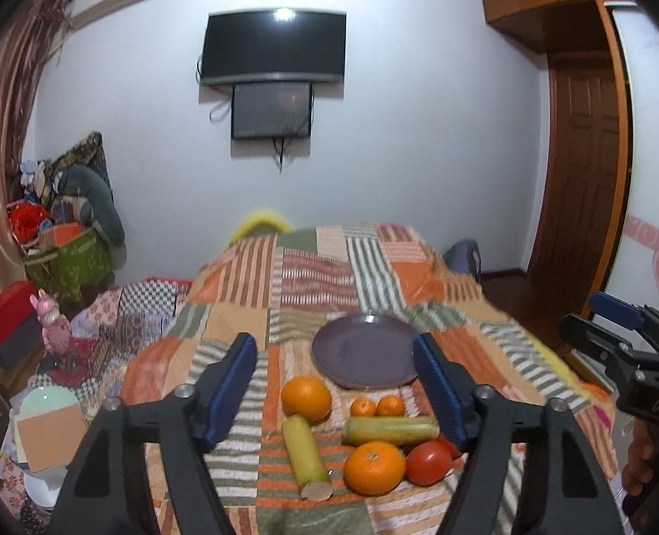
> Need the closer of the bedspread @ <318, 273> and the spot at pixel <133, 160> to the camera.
the bedspread @ <318, 273>
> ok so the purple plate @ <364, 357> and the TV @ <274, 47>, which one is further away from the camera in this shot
the TV
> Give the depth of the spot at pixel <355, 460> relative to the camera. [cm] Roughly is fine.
23 cm
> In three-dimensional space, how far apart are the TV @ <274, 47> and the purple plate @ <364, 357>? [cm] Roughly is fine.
141 cm
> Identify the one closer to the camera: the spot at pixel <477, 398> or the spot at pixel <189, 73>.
the spot at pixel <477, 398>
